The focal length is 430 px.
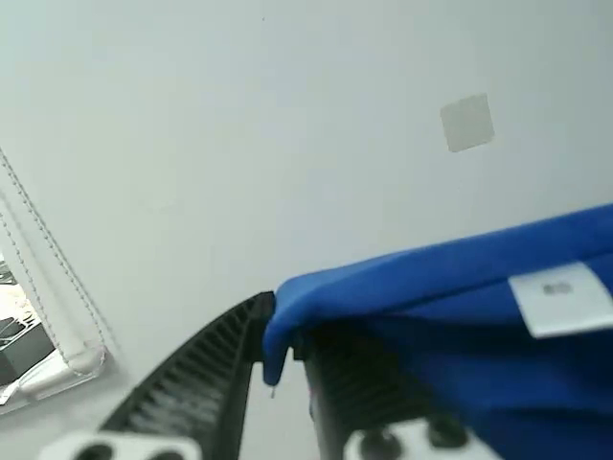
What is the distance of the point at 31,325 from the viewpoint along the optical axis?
770 mm

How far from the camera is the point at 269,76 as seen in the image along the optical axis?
570mm

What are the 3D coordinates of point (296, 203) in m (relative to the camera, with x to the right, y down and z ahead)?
(-0.012, -0.039, 0.611)

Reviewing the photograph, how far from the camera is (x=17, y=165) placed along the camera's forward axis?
1.950 ft

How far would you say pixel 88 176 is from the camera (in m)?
0.600

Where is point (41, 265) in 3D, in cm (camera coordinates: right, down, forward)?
(-38.3, 5.1, 63.2)

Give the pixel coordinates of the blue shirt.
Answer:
[450, 287]

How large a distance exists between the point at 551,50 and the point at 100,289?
2.319ft

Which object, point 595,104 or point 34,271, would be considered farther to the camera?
point 34,271

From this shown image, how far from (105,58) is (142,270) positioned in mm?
291

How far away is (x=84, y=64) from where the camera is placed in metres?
0.565

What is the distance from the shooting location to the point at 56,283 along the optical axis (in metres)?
0.639

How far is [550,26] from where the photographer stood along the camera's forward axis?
55.6 centimetres

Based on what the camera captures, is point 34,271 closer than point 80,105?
No

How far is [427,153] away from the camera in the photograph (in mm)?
595

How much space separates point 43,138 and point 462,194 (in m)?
0.580

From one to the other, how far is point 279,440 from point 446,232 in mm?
407
